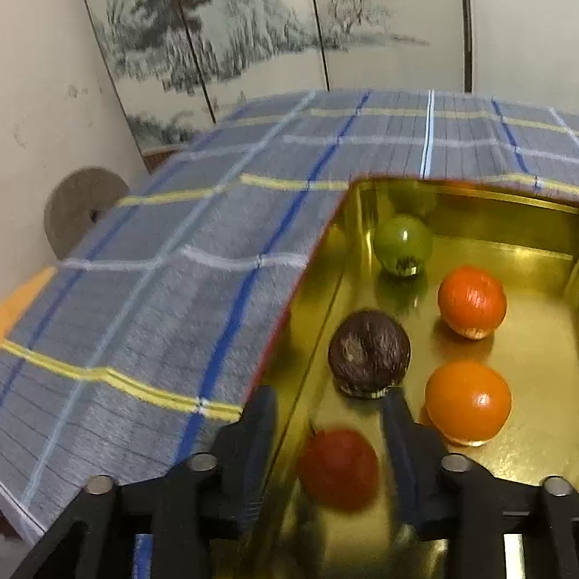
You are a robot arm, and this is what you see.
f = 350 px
Query: Would the green tomato at [403, 245] go between two walls 1.7 centimeters apart?
Result: No
Query: How far into the scene is the wrinkled dark brown passion fruit, counting from the camera?
Result: 15.3 centimeters
Query: What's the camera depth reading for the round red tomato at [338, 469]?
Result: 12.3 centimeters
Query: What is the distance between the camera and the green tomato at [403, 245]?
Result: 19.4 centimeters
